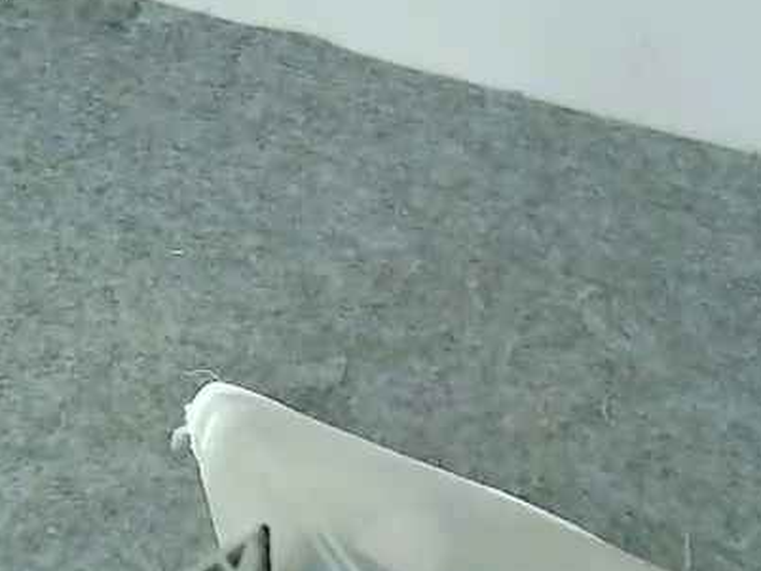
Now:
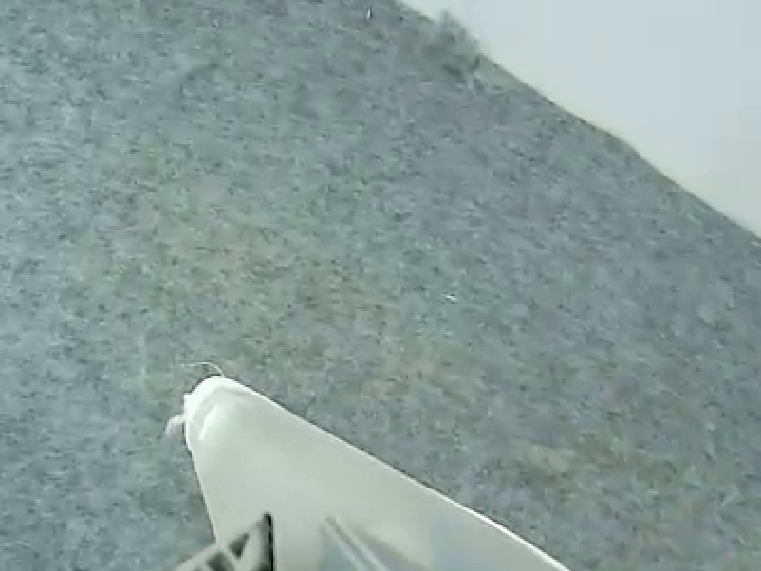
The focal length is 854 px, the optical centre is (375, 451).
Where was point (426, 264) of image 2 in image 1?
[142, 227]
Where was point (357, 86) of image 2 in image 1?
[17, 73]
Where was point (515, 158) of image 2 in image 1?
[205, 90]
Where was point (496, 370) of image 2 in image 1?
[245, 306]
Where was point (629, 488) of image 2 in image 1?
[411, 372]
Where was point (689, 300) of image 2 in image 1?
[422, 169]
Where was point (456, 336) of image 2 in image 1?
[195, 288]
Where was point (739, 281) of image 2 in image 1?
[465, 133]
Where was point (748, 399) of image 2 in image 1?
[505, 244]
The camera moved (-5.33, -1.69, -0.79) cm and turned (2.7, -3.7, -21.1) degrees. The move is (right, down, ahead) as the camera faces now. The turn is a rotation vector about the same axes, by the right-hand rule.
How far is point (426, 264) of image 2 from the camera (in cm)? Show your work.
Match in image 1: (142, 227)
Lens distortion: small
Without the rotation = (142, 227) rotated by (-2.7, 3.7, 21.1) degrees = (288, 214)
Parallax in x = 288 - 426 = -138 px
Pixels from centre = 288 - 375 = -87 px
Depth = (focal length × move right - pixels from centre × move ahead) / parallax = (854 × (-5.33) - (-87) × (-0.79)) / (-138) = (-4551.82 - 68.73) / (-138) = -4620.55 / (-138) = 33.5 cm
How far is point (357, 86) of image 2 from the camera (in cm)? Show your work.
Match in image 1: (17, 73)
Lens distortion: small
Without the rotation = (17, 73) rotated by (-2.7, 3.7, 21.1) degrees = (231, 37)
Parallax in x = 231 - 357 = -126 px
Pixels from centre = 231 - 375 = -144 px
Depth = (focal length × move right - pixels from centre × move ahead) / parallax = (854 × (-5.33) - (-144) × (-0.79)) / (-126) = (-4551.82 - 113.76) / (-126) = -4665.58 / (-126) = 37.0 cm
